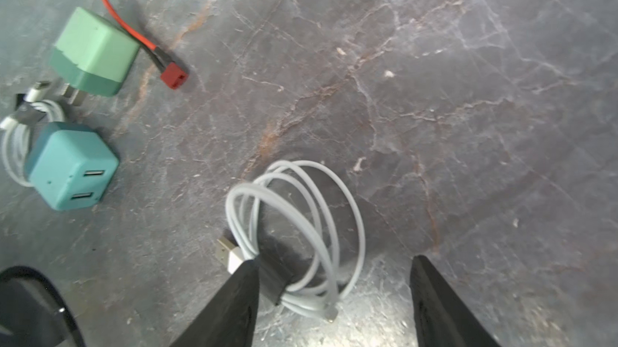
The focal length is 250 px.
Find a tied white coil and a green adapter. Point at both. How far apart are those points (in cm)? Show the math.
Tied white coil: pixel (309, 300), depth ≈ 12.8 cm
Green adapter: pixel (95, 51), depth ≈ 16.5 cm
Gap across the image ≈ 19.7 cm
Depth gap = 16.5 - 12.8 = 3.7 cm
Straight-line distance = √(gap across the image² + depth gap²) = √(19.7² + 3.7²) = 20.0 cm
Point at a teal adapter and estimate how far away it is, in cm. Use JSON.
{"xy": [70, 164], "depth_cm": 16.0}
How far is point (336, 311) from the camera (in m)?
0.126
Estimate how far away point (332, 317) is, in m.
0.126
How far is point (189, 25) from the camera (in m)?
0.175
